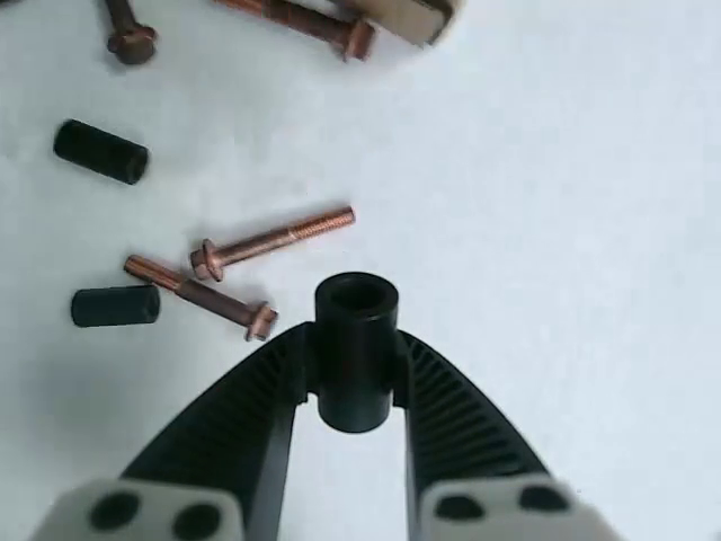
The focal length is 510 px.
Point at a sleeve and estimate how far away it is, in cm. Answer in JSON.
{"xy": [357, 358], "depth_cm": 12.2}
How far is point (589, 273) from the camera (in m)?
0.236
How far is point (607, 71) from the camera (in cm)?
21.9
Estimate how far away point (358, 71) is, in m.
0.218
